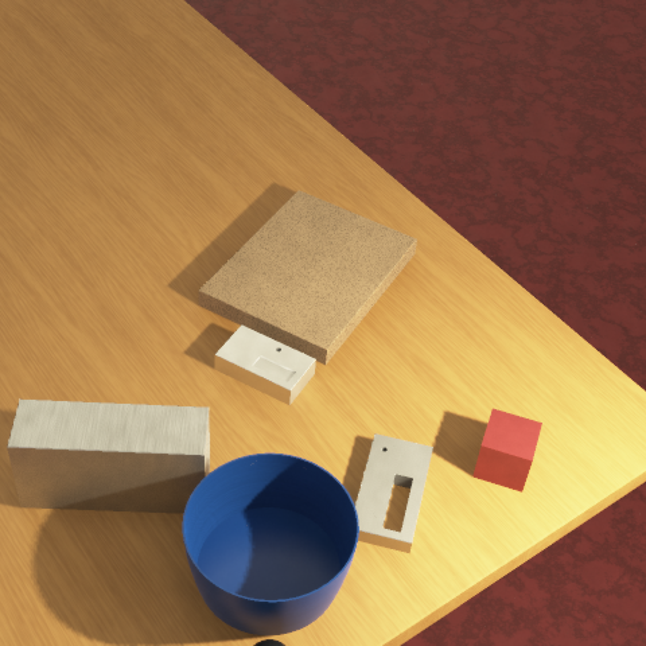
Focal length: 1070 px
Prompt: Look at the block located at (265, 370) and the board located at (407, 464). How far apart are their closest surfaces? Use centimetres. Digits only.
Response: 10.0

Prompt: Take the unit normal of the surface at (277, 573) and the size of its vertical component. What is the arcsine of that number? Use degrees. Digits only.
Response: 90

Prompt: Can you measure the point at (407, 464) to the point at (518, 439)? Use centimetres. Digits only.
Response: 11.5

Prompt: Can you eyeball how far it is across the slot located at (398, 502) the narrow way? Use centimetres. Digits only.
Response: 1.8

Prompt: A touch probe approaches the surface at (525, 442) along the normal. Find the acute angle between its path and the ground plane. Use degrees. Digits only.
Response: 90

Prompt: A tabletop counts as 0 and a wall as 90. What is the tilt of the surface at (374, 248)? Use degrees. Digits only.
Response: 0

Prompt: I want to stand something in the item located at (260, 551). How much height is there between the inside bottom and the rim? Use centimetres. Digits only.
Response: 7.2

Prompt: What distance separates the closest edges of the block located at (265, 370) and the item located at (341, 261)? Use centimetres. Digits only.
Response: 1.8

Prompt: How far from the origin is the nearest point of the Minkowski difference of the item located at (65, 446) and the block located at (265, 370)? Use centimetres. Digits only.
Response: 11.4

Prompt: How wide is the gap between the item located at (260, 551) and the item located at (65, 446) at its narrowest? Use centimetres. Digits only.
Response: 0.8

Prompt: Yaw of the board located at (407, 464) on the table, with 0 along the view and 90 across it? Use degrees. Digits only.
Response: 10

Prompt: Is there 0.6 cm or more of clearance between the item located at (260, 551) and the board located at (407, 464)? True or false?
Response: true

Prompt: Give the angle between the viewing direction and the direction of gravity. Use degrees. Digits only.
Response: 45

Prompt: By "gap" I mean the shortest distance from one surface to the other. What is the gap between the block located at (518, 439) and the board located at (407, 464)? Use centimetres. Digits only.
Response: 4.6

